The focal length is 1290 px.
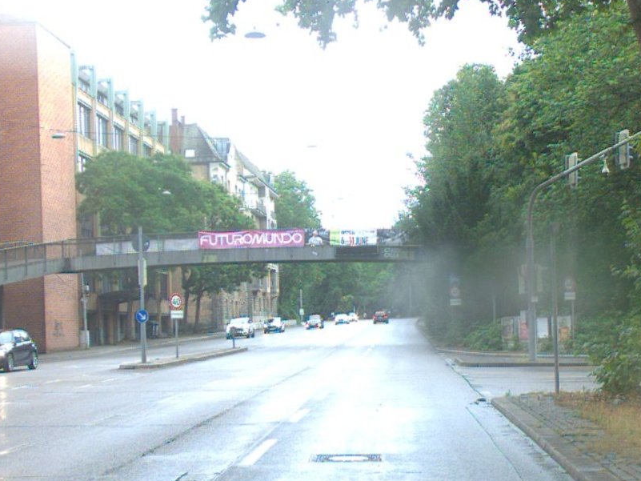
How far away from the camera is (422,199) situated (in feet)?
235

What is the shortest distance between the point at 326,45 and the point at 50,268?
4853cm

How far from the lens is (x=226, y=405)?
80.5 ft

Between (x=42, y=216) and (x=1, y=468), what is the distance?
6627 cm

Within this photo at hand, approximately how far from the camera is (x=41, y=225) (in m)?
78.9

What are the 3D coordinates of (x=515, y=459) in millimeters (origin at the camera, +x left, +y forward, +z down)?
(-2118, 13823, 2266)

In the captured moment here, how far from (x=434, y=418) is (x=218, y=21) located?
6503mm

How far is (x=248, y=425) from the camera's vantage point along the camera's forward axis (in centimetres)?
1939

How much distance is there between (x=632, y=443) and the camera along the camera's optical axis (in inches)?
533

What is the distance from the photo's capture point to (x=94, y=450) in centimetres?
1591

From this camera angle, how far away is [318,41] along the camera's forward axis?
25.9 meters

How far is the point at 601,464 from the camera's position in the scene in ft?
40.3

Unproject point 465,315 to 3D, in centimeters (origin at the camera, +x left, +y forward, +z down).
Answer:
(-700, 6218, 345)

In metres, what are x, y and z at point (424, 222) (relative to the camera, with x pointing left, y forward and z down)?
(-5.19, 64.15, -0.83)

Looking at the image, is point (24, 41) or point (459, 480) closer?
point (459, 480)

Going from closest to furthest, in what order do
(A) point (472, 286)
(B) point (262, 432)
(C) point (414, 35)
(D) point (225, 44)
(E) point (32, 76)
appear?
1. (B) point (262, 432)
2. (D) point (225, 44)
3. (C) point (414, 35)
4. (A) point (472, 286)
5. (E) point (32, 76)

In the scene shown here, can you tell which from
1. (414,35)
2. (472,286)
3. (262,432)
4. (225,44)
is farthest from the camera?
(472,286)

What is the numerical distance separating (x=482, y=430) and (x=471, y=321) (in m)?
45.1

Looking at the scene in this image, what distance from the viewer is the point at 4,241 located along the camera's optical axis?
7907 cm

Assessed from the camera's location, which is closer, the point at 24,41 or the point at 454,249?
the point at 454,249

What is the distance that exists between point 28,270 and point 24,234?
10.5 meters

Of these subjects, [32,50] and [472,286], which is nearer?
[472,286]

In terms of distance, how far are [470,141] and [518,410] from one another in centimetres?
5284
